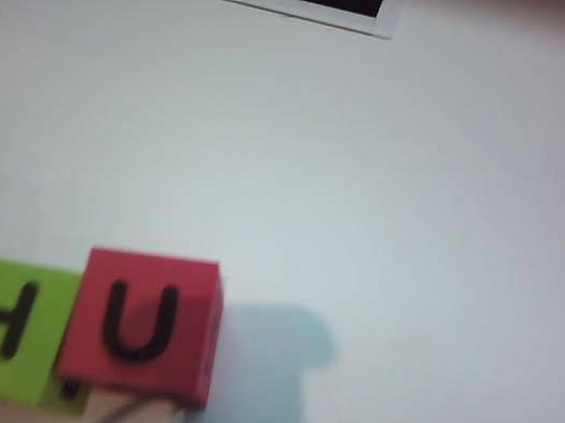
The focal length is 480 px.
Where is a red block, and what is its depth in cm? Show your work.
Position in the image: (144, 320)
Edges: (131, 389), (155, 255)
Apparent size = sqrt((155 - 131)**2 + (389 - 255)**2) = 136 px
Actual size ~ 4.8 cm
Depth = focal length * actual size / apparent size = 480 * 4.8 / 136 = 16.9 cm
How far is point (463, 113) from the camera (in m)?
0.265
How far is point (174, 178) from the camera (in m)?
0.253
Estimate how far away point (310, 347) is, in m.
0.217
